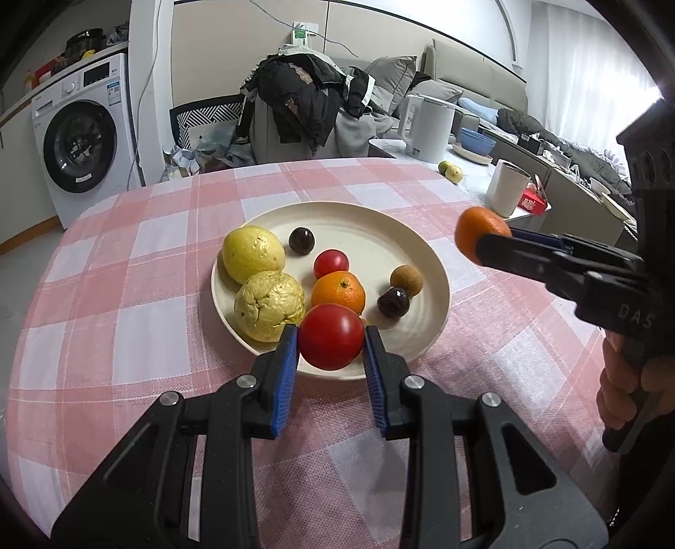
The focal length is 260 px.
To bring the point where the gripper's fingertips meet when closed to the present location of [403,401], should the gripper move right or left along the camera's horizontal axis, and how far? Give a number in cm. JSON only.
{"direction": "right", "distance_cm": 2.4}

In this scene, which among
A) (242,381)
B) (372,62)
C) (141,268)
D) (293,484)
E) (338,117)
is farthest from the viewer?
(372,62)

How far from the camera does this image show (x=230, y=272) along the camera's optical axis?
0.227 m

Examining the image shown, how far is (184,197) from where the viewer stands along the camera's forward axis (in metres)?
0.383

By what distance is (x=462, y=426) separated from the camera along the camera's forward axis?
62 mm

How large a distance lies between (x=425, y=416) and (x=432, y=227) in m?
0.354

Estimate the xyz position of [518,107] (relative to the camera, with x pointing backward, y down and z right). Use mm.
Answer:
(-2723, -2518, 2988)

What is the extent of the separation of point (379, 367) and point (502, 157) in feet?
5.485

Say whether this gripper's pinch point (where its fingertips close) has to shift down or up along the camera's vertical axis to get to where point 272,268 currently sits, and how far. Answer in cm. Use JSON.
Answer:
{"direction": "up", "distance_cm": 3.2}

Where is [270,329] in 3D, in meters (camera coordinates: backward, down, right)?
(-0.179, 0.046, -0.043)

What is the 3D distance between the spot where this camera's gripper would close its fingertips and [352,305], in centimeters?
8.3

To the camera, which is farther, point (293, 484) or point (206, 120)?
point (206, 120)

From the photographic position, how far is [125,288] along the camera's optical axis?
0.232 meters

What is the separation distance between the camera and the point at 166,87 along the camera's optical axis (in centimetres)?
119.5

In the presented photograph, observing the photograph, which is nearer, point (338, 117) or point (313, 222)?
point (313, 222)

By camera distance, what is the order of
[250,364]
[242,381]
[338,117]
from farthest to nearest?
[338,117] → [250,364] → [242,381]

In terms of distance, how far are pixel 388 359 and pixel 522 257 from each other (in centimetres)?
10.0

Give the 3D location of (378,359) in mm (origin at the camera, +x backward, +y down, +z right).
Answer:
(-92, 35, 18)

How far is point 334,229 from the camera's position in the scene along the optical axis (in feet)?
1.083

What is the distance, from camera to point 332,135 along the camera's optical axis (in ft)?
4.579

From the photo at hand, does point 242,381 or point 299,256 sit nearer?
point 242,381

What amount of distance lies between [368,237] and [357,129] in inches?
51.75

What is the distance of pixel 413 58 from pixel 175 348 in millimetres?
2379

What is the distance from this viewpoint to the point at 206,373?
18.3cm

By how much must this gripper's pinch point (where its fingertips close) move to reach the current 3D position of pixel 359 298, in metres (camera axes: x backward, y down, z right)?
(-0.086, -0.007, 0.024)

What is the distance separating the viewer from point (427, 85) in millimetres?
1846

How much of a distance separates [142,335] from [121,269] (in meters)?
0.118
